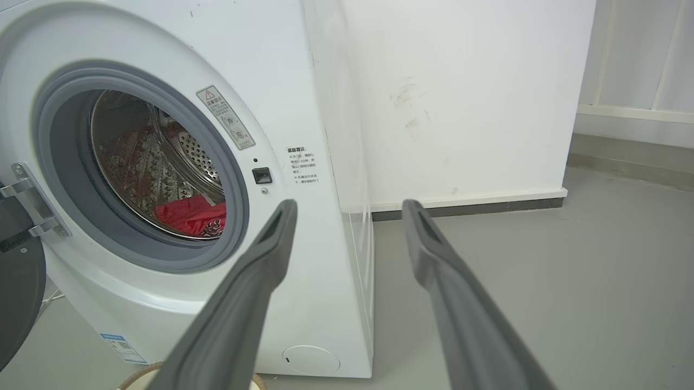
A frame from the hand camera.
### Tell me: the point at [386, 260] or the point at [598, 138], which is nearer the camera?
The point at [386, 260]

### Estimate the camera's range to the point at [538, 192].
92.3 cm

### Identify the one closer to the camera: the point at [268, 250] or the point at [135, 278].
The point at [268, 250]

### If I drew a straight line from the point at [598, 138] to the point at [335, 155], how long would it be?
154.1 cm

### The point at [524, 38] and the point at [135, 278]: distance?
109.3 cm

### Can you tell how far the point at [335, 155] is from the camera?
34.5 cm

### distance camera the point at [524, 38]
72.7 cm

